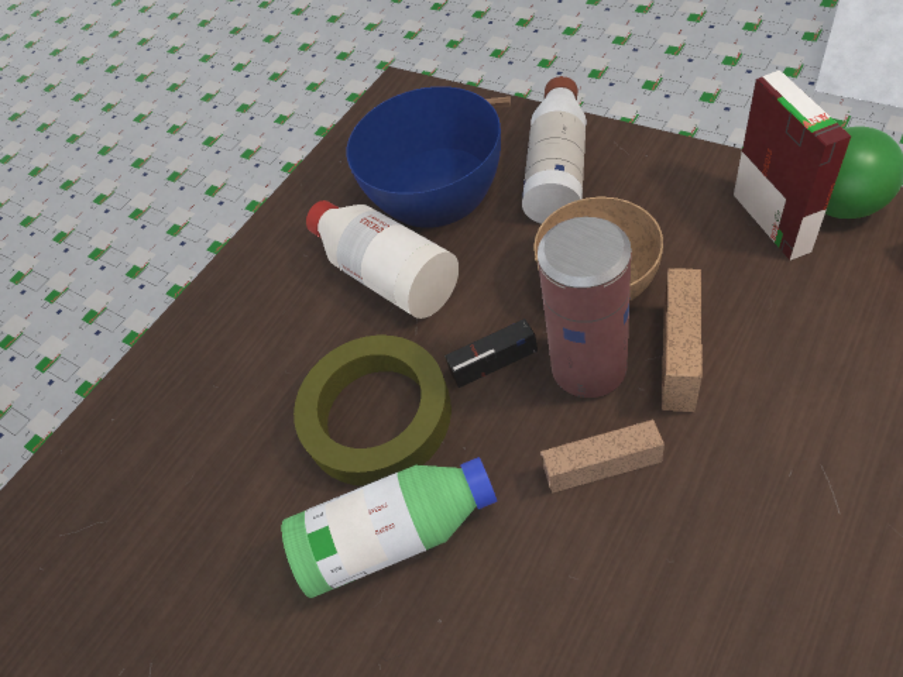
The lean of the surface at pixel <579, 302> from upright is 0°.
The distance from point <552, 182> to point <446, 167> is 0.132 m.
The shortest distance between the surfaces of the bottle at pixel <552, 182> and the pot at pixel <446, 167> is 0.023 m.
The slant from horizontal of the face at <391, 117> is 80°.
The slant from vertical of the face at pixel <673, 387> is 0°.
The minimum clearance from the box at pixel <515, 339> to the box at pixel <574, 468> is 0.085 m.
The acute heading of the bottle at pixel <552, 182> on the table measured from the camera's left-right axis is 82°.
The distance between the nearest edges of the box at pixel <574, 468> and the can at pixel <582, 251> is 0.038 m.
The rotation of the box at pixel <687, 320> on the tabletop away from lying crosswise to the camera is 80°.
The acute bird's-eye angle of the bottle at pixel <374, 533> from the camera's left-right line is 20°.
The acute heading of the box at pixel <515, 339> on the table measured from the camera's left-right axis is 23°.
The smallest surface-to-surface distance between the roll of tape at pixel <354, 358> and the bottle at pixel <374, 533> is 0.011 m.
